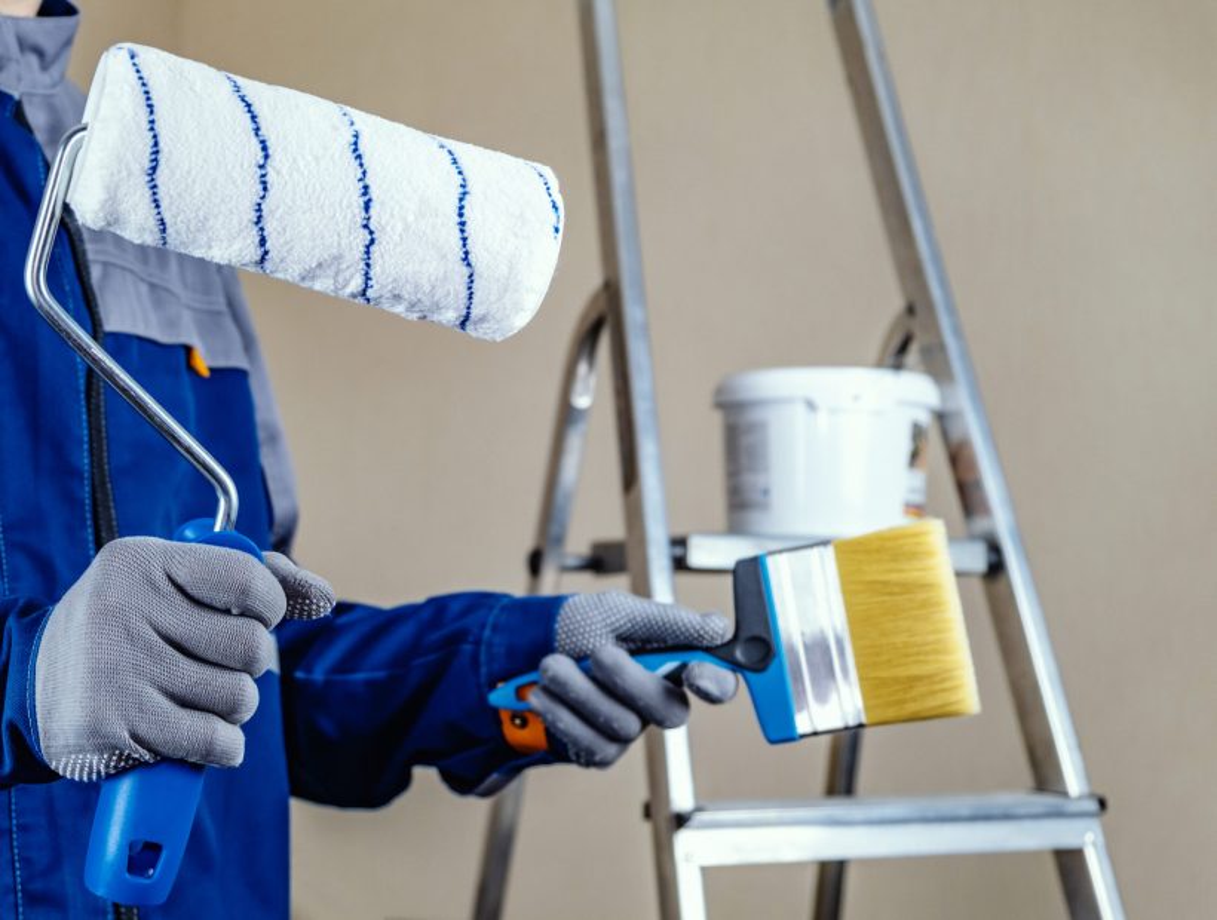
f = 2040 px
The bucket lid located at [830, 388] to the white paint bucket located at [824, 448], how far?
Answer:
Around 0.05 m, point to point.
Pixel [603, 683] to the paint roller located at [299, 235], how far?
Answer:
Around 0.39 m, point to point.
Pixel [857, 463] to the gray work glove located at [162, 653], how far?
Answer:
Around 0.70 m, point to point.
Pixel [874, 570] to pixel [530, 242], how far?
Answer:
Around 0.37 m, point to point.
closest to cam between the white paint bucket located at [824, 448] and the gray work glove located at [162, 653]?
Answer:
That would be the gray work glove.
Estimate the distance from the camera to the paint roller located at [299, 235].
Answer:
Roughly 1.01 m from the viewpoint.
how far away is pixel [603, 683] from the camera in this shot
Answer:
Somewhere near 1.27 m.
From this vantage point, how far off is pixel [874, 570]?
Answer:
Close to 1.31 m.
